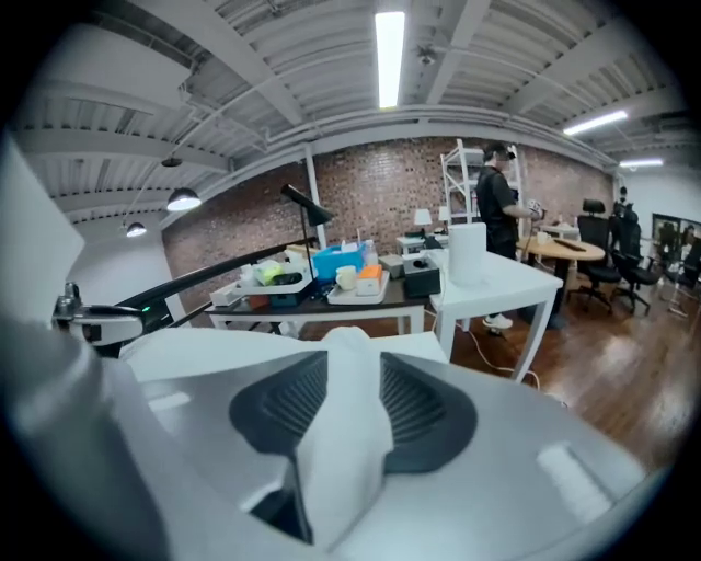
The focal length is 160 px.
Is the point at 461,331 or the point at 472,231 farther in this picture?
the point at 461,331

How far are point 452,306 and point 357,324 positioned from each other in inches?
53.99

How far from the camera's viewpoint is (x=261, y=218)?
2.858 meters

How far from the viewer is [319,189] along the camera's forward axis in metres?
2.564

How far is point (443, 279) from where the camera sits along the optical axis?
24.76 inches

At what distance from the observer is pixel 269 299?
2.402 feet

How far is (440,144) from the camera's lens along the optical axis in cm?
205.7

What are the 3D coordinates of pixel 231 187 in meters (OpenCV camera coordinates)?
(-2.525, -1.779, 2.757)

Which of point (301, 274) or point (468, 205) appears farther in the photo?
point (468, 205)

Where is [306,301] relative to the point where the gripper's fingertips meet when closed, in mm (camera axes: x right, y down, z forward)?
(-196, 72, 591)

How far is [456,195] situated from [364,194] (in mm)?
1494

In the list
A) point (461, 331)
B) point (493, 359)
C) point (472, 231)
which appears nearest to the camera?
point (472, 231)

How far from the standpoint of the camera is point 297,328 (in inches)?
66.70

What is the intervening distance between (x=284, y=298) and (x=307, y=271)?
16.6 centimetres

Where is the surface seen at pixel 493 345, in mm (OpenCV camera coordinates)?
(1143, 591, 1036)

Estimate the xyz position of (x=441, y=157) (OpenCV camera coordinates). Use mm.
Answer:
(1378, -1795, 2058)

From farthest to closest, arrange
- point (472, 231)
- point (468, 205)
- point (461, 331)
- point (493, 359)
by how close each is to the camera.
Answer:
point (468, 205)
point (461, 331)
point (493, 359)
point (472, 231)

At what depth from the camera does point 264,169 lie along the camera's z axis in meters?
2.549

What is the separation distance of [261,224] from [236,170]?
55.09 inches

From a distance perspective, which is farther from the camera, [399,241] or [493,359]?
[399,241]

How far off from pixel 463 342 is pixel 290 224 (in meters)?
3.010

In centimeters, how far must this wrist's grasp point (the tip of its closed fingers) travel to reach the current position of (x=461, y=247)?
63.5

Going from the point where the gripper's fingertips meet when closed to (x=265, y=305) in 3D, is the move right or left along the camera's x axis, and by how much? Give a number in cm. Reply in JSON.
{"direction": "left", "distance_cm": 40.8}

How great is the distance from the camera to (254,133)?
69.54 inches

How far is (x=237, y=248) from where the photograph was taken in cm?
311.7

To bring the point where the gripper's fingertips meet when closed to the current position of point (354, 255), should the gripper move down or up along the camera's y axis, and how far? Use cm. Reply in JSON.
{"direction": "up", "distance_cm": 14.9}

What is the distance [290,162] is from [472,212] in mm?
2999
